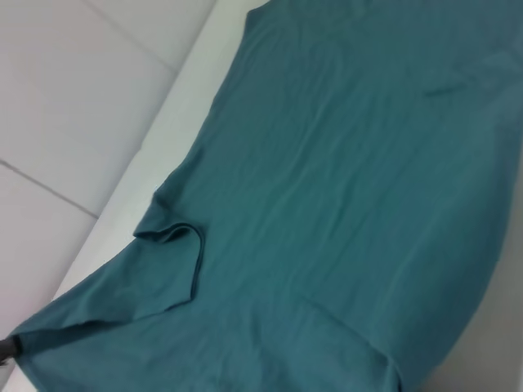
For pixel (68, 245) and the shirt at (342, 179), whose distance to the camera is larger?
pixel (68, 245)
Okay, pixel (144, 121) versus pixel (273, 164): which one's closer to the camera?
pixel (273, 164)
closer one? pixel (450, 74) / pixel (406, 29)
pixel (450, 74)
